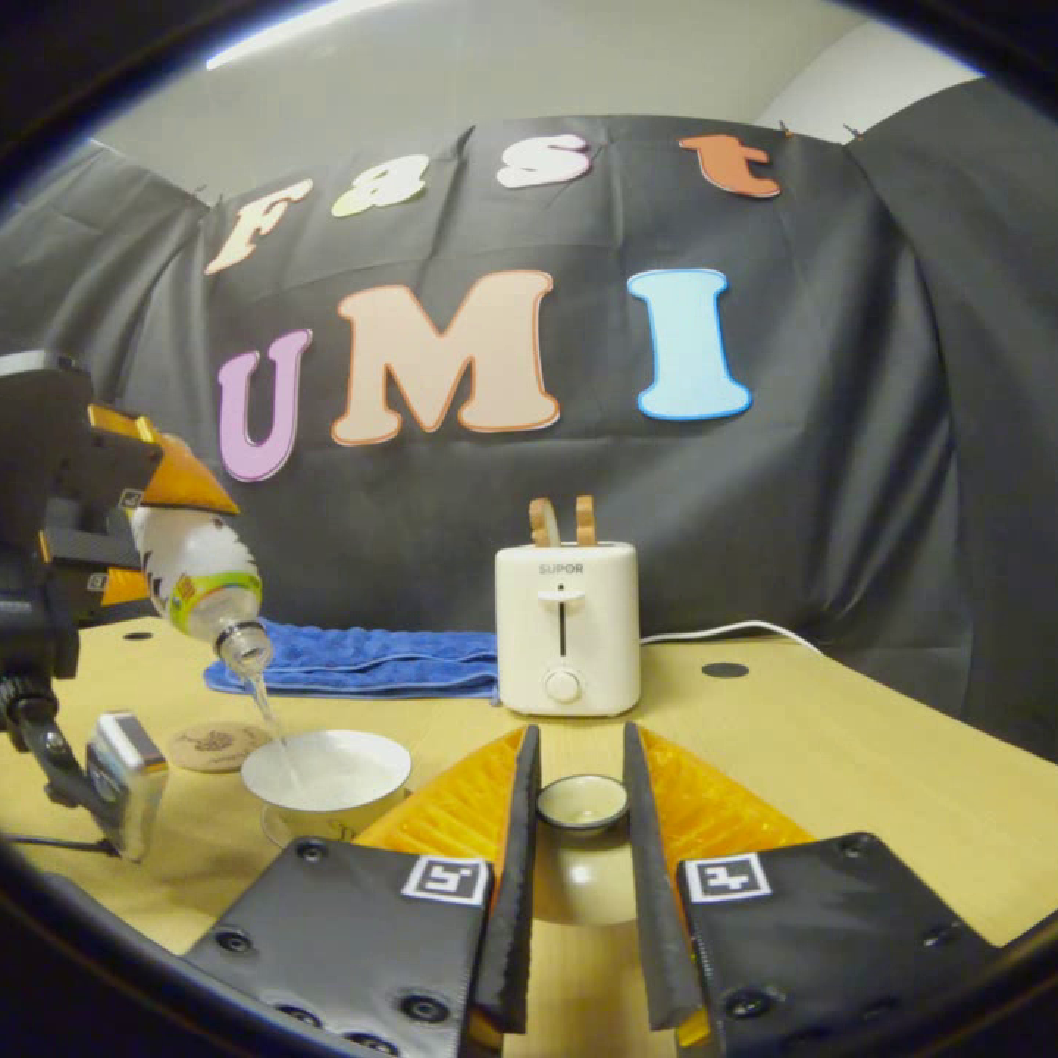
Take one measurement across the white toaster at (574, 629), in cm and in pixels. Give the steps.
Physical size: about 13.1 cm
Edge pixels: (497, 632), (637, 628)
Apparent size = sqrt((637 - 497)^2 + (632 - 628)^2) = 140 px
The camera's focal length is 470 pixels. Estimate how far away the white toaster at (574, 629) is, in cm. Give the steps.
Depth = focal length * physical size / apparent size = 470 * 13.1 / 140 = 44.0 cm
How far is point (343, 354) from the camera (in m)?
0.733
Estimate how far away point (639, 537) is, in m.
0.729
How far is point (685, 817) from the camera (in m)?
0.088
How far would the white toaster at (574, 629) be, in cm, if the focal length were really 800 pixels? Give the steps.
Depth = focal length * physical size / apparent size = 800 * 13.1 / 140 = 74.9 cm
